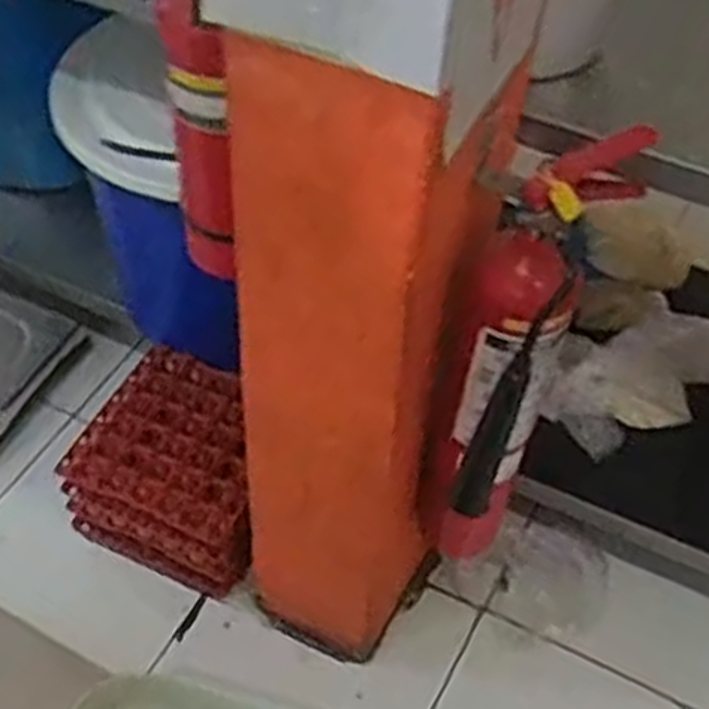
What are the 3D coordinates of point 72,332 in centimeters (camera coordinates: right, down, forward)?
(-52.5, -4.0, 192.6)

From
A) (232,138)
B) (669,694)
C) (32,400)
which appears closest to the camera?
(232,138)

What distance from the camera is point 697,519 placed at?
1716 millimetres

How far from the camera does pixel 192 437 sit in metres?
1.610

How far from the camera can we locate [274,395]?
3.977ft

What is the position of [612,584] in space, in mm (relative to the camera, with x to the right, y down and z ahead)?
(401, 358, 1615)

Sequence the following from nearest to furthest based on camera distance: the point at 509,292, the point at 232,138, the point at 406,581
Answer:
the point at 232,138, the point at 509,292, the point at 406,581

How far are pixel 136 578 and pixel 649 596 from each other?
0.811 meters

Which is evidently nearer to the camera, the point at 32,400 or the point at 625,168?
the point at 625,168

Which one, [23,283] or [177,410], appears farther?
[23,283]

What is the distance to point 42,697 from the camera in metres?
0.635

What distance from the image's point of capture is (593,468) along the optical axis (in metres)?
1.658

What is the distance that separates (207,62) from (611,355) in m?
0.878

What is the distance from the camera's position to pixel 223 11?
86.7 cm

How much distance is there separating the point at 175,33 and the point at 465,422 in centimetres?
52.4

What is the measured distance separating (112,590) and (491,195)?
3.143 ft

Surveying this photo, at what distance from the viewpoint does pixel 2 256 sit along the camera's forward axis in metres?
1.982

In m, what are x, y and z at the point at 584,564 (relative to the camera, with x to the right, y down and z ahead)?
(0.357, 0.327, 1.613)

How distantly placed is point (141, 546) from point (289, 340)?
62.9cm

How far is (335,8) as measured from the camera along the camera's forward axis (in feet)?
2.680

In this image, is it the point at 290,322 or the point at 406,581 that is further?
the point at 406,581

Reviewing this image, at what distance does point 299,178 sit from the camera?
995 mm

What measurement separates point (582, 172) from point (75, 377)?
113.1 centimetres
